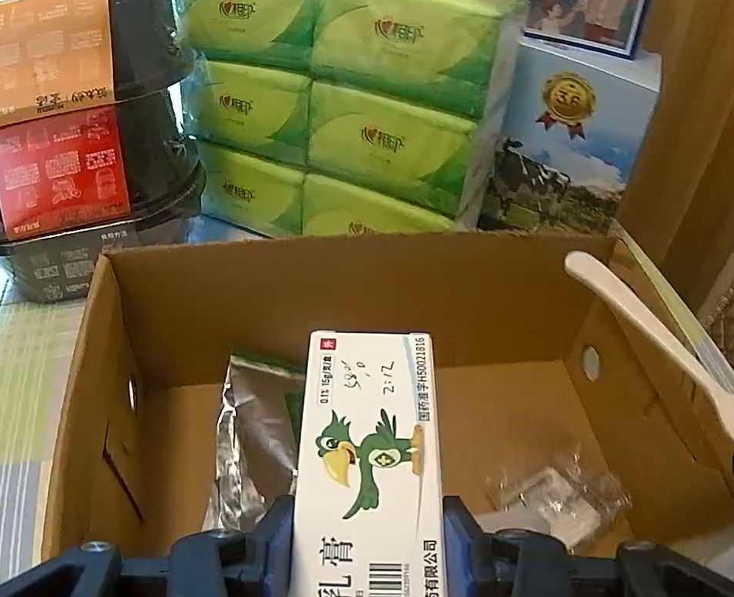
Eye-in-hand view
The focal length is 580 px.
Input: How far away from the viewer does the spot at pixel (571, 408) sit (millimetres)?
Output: 419 mm
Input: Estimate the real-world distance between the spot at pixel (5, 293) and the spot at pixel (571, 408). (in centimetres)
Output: 50.2 cm
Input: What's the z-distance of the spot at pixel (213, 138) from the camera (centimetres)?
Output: 48.8 cm
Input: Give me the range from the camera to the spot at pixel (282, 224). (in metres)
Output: 0.510 m
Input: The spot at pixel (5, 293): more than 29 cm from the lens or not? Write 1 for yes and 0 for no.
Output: 1
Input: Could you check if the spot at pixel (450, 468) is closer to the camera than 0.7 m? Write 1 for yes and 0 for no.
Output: 1
